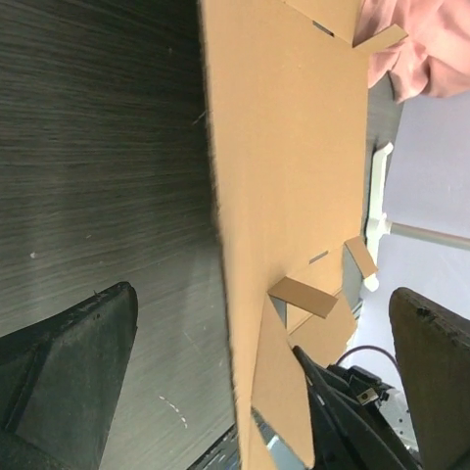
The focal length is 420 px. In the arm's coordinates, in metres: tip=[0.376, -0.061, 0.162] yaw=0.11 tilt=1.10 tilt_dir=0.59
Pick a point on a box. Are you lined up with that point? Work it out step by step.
Box: at (287, 64)
Spot straight below the gripper: (12, 209)
Error right in the picture ≈ 0.266 m
Error up in the picture ≈ 0.055 m
Picture right, in the arm's axes = (cos(yaw), sin(yaw)) = (cos(0.11), sin(0.11)) = (0.994, 0.110)
Picture up, in the arm's axes = (-sin(yaw), cos(yaw)) = (-0.110, 0.994)
Move = error right × picture right + error up × picture up = 0.266 × (0.994, 0.110) + 0.055 × (-0.110, 0.994) = (0.258, 0.084) m
Target = tip + move = (0.376, -0.061) + (0.258, 0.084) = (0.634, 0.023) m
Distance to move = √(0.258² + 0.084²) = 0.271 m
Lined up (within 0.02 m)? 0.271 ≥ 0.02, so no
